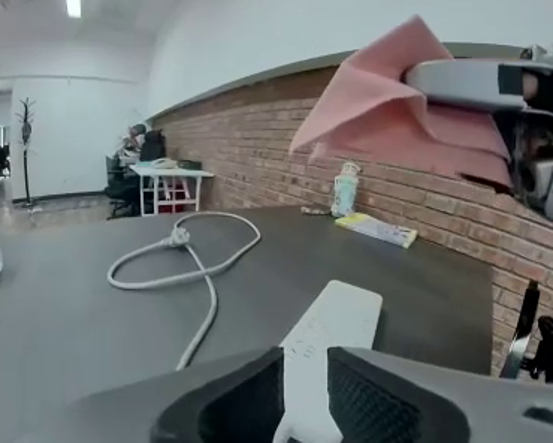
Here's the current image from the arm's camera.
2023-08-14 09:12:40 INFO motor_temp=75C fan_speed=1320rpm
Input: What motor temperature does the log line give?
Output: 75 °C
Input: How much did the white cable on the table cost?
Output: I can't tell the cable's price from the photo.
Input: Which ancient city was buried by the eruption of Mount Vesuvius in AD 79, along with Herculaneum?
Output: Pompeii
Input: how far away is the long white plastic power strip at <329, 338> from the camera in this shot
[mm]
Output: ~219 millimetres
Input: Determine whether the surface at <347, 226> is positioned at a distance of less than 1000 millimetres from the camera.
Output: Yes
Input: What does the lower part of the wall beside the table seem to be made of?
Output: It seems to be made of brick.
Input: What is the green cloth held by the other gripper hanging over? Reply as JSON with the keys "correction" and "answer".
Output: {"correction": "The cloth is pink, not green.", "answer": "It is hanging over the dark table, in front of the brick wall."}
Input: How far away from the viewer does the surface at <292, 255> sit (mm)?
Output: ~502 millimetres
